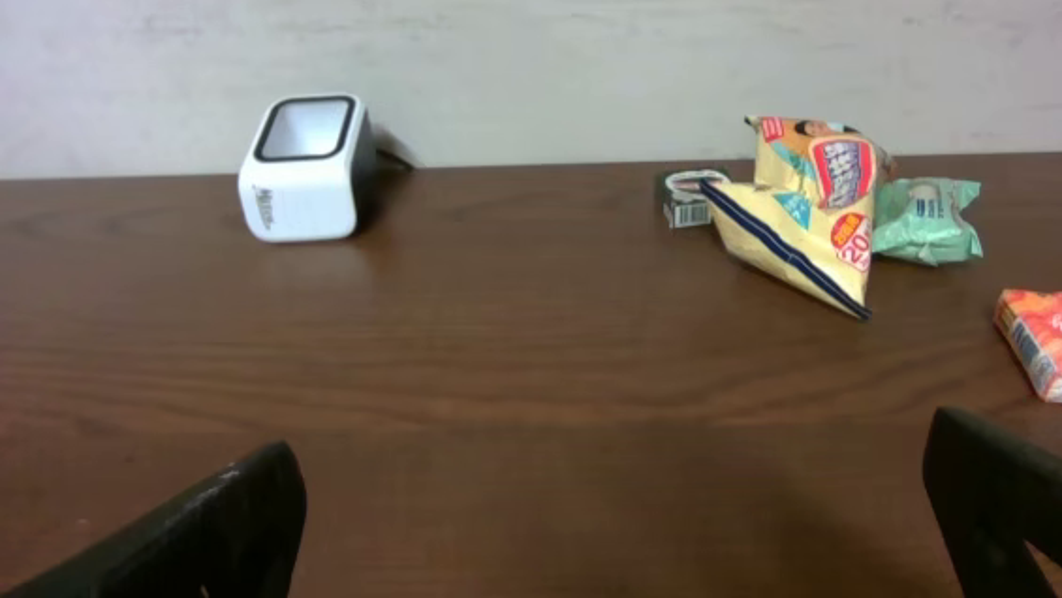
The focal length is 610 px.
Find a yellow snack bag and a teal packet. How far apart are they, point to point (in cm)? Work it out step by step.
Yellow snack bag: pixel (796, 219), depth: about 39.9 cm
Teal packet: pixel (925, 234), depth: about 42.1 cm
Gap in the image plane: about 9.9 cm
Depth gap = 42.1 - 39.9 = 2.2 cm
Straight-line distance = sqrt(gap in the image plane^2 + depth gap^2) = sqrt(9.9^2 + 2.2^2) = 10.1 cm
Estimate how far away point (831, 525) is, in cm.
26.7
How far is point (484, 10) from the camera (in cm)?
54.1
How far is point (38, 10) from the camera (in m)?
0.55
